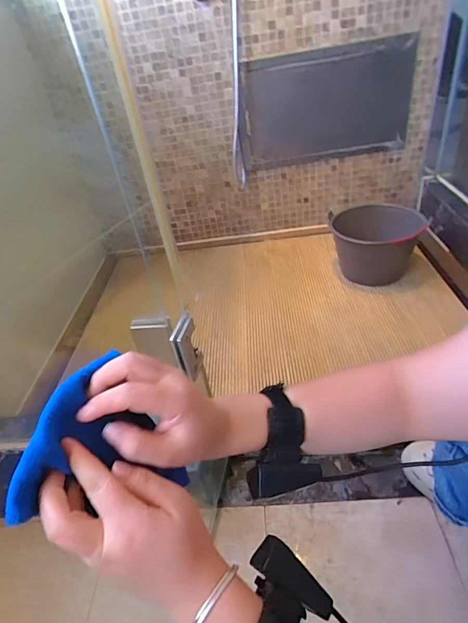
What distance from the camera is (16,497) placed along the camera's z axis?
9.64 inches

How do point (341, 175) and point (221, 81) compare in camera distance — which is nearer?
point (221, 81)

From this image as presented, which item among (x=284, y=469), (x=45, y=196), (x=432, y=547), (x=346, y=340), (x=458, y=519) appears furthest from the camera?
(x=45, y=196)

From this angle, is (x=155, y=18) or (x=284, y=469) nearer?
(x=284, y=469)

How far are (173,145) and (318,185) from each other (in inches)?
21.18

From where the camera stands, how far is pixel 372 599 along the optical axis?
0.569m

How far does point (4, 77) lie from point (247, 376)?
1108 mm

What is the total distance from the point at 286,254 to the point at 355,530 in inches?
35.69

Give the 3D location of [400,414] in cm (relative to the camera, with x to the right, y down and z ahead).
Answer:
(16.5, 10.2, 37.3)

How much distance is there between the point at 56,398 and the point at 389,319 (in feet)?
3.072

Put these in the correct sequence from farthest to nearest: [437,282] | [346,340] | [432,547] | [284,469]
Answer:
[437,282] > [346,340] > [432,547] > [284,469]

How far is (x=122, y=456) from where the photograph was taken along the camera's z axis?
288mm

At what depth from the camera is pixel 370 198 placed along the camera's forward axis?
1437mm

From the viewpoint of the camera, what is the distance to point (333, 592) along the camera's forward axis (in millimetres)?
577

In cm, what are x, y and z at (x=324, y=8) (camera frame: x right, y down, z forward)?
(26.6, -89.5, 111.0)

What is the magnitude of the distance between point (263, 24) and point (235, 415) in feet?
3.974

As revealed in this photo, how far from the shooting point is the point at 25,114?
1.191 metres

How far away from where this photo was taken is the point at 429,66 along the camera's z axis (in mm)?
1189

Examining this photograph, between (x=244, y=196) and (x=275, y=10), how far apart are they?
549 millimetres

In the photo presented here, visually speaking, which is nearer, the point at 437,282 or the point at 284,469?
the point at 284,469

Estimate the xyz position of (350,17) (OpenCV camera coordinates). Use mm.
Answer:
(347, -873, 1120)

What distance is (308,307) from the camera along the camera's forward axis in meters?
1.097

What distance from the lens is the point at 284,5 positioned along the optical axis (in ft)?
3.567
